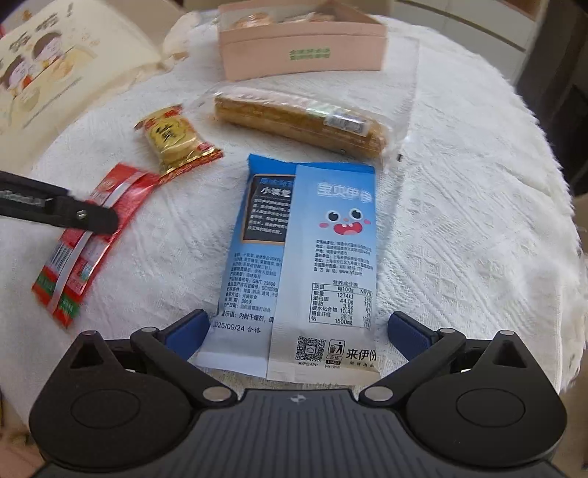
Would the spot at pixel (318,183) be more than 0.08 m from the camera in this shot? Yes
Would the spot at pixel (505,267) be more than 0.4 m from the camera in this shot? No
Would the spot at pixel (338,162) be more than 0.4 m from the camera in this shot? No
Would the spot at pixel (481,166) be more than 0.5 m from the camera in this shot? No
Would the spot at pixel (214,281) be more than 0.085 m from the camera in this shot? Yes
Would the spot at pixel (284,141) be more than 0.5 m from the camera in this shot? No
